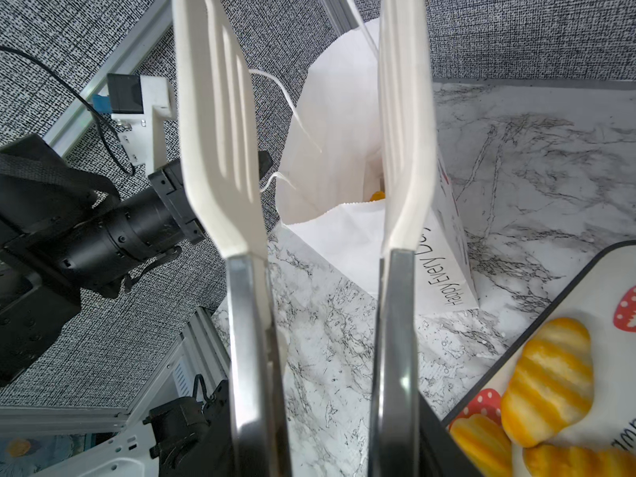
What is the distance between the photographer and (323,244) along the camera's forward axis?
235 millimetres

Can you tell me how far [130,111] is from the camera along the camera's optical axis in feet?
0.77

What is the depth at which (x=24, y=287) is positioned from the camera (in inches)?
8.53

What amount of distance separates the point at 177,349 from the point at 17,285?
1.740 ft

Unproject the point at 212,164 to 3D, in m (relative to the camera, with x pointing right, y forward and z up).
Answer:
(-0.026, 0.067, 0.017)

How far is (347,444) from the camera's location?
0.37 m

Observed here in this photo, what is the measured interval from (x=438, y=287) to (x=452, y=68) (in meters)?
0.49

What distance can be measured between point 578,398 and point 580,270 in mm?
139

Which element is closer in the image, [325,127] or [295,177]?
[295,177]

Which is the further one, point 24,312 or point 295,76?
point 295,76

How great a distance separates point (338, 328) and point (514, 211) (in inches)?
12.51

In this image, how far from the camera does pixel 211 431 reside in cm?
6.9

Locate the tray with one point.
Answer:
[603,297]

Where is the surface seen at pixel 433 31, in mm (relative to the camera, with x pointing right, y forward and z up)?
(231, 507, 386)

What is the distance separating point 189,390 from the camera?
589mm

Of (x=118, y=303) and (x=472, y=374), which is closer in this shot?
(x=472, y=374)

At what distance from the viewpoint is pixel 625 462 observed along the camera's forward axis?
0.22 metres

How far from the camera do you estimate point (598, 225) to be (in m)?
0.31
